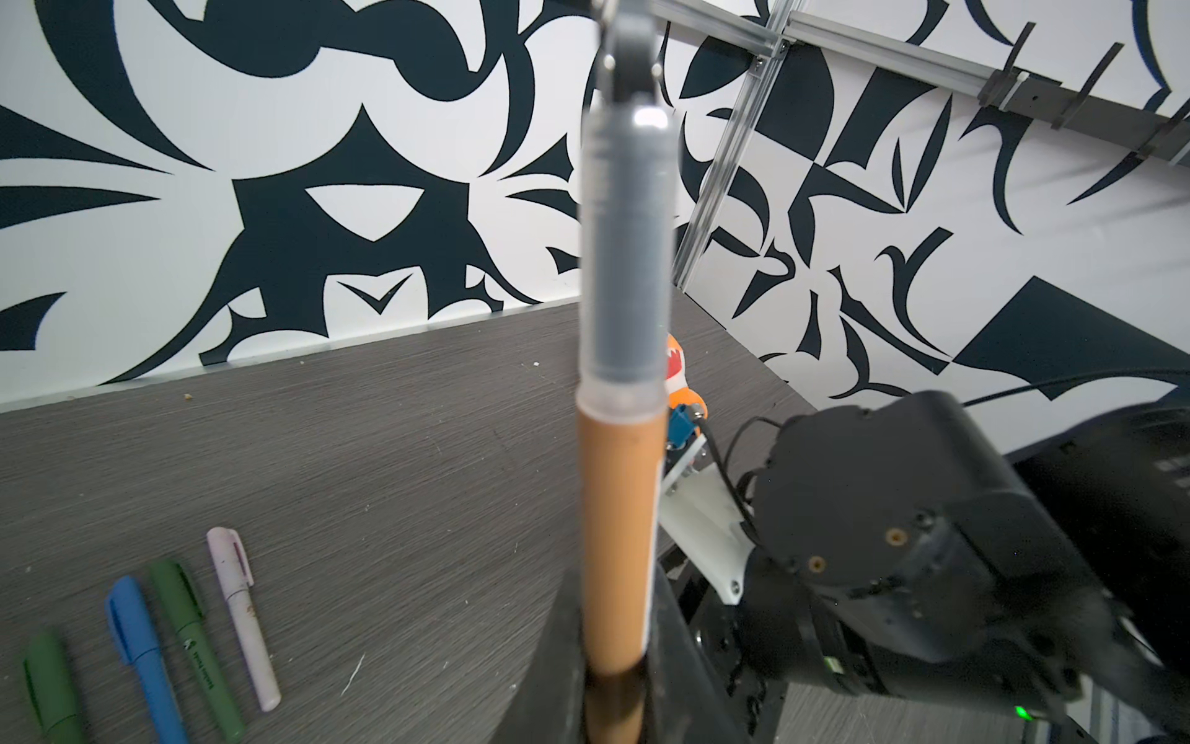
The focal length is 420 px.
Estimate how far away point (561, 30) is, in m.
0.491
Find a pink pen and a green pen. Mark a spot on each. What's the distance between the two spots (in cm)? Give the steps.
Pink pen: pixel (225, 544), depth ~ 31.9 cm
Green pen: pixel (171, 582), depth ~ 29.6 cm
Offset across the image ~ 2.3 cm
Depth offset = 31.9 - 29.6 = 2.3 cm
Distance = sqrt(offset across the image**2 + depth offset**2) = sqrt(2.3**2 + 2.3**2) = 3.3 cm
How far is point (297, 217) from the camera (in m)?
0.439
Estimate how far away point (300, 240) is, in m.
0.452
